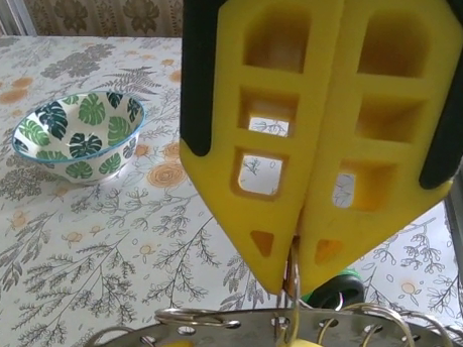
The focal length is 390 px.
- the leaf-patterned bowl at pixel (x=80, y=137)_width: 117 mm.
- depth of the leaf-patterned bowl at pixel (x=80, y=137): 416 mm.
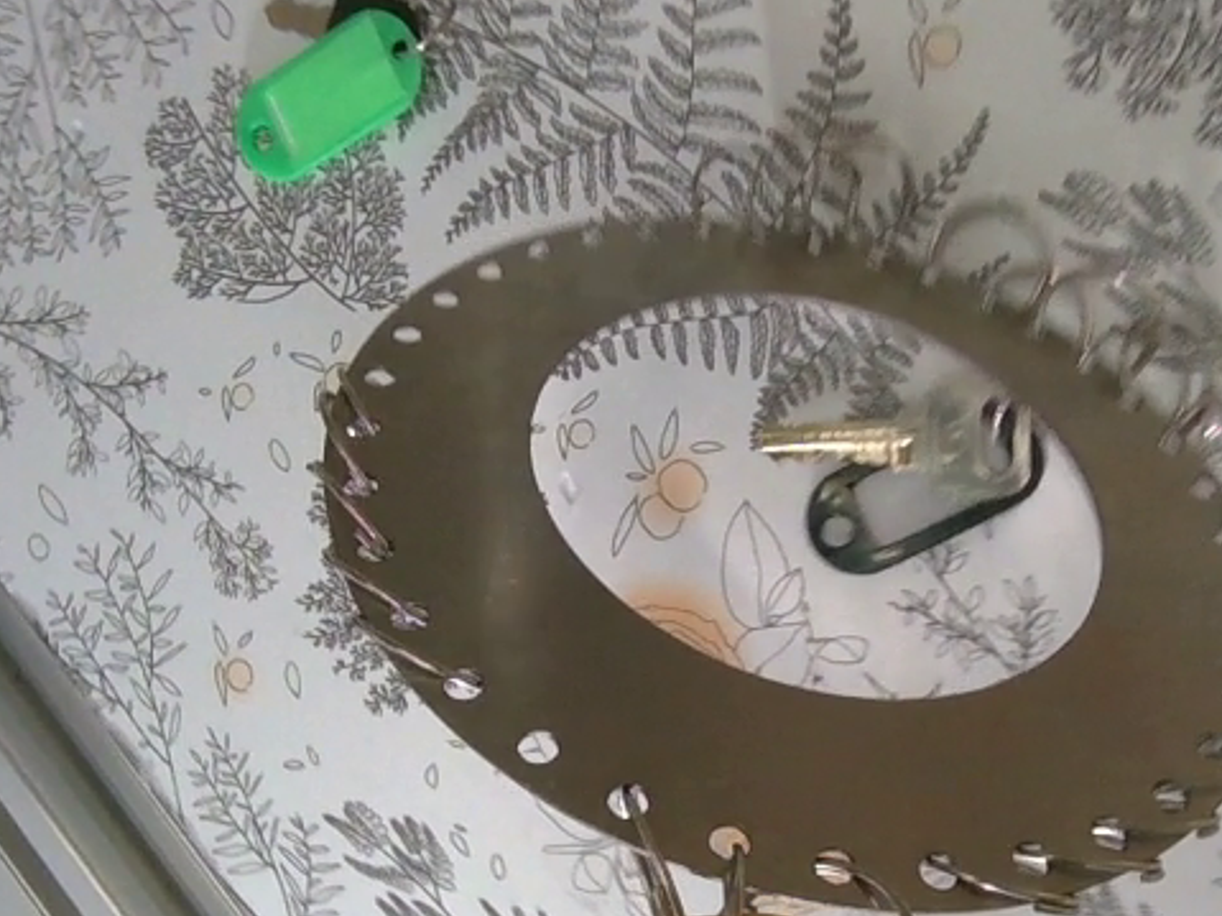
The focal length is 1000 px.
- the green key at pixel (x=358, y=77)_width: 21 mm.
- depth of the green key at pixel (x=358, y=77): 210 mm.
